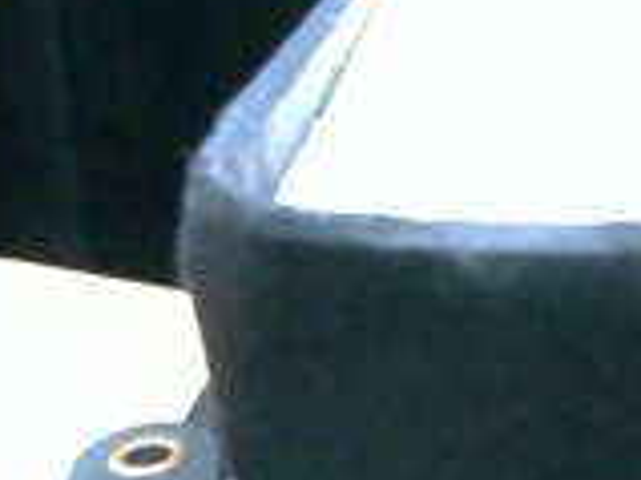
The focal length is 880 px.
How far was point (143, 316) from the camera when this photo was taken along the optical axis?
1.896ft

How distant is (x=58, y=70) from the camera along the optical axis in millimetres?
1326

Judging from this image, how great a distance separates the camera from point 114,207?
1.381 meters

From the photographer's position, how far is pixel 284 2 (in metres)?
1.119

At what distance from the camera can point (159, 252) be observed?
136.9cm

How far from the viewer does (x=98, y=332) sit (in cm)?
56.1

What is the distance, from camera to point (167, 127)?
4.197ft

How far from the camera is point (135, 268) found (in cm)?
140.7

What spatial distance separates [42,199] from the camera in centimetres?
142.8
